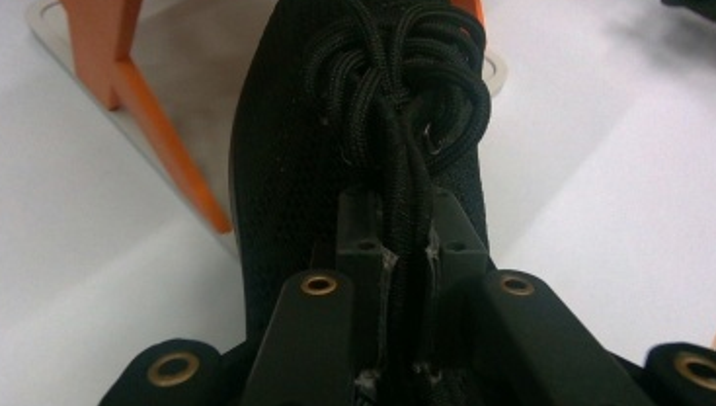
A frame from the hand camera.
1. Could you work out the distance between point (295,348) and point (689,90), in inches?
16 inches
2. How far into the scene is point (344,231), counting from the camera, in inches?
3 inches
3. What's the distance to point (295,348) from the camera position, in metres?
0.06 metres
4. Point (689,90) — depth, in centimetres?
35 centimetres
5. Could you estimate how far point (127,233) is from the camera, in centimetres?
22 centimetres
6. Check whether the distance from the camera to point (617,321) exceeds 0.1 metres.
Yes
